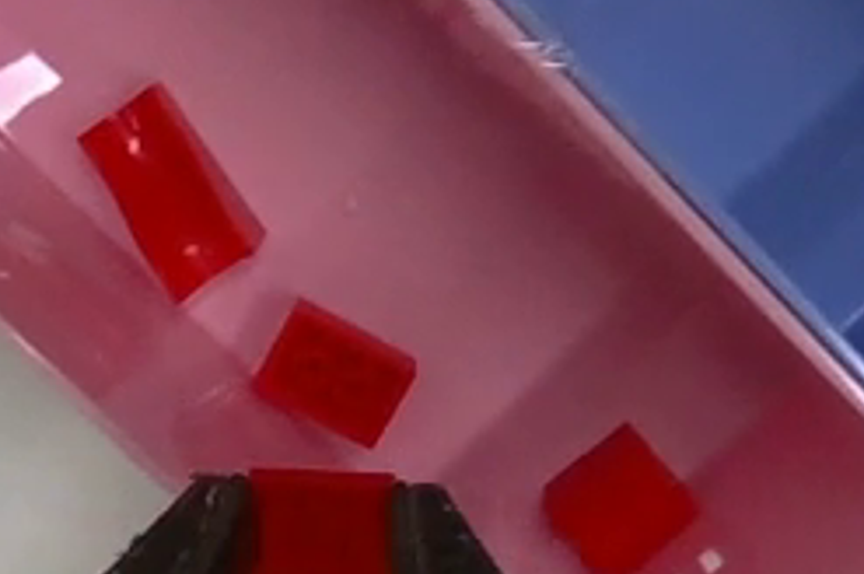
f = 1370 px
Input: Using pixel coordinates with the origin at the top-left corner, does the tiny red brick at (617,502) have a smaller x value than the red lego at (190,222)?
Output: no
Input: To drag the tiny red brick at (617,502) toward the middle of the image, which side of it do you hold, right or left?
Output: left
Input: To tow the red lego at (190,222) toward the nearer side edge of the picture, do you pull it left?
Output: yes
